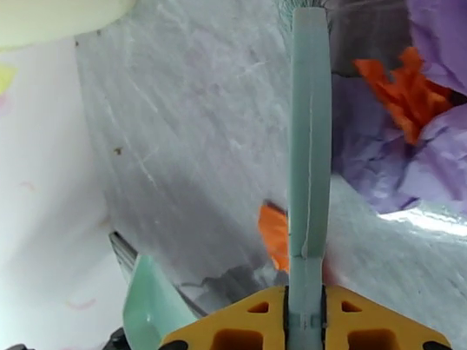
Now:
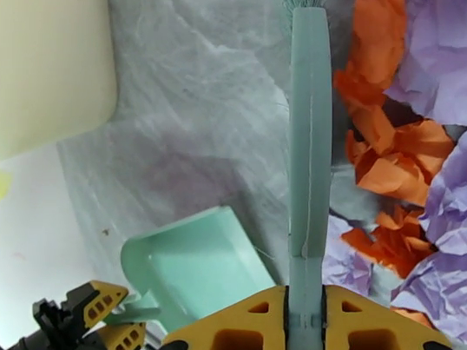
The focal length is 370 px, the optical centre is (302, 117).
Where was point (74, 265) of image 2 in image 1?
[86, 197]
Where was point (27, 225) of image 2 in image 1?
[39, 151]
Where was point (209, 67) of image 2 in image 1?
out of view
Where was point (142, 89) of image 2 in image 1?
out of view
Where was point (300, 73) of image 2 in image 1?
moved
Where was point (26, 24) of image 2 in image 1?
out of view
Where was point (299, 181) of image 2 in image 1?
moved
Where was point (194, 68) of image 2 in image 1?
out of view
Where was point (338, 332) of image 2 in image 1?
on the gripper
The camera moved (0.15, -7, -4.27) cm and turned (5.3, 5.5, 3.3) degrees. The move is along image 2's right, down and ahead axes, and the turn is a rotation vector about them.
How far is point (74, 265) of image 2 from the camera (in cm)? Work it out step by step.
In image 1: (86, 197)
Lens distortion: too large to triangulate
Estimated depth ≈ 62.0 cm
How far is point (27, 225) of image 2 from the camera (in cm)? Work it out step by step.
In image 1: (39, 151)
Lens distortion: too large to triangulate
Estimated depth ≈ 54.1 cm
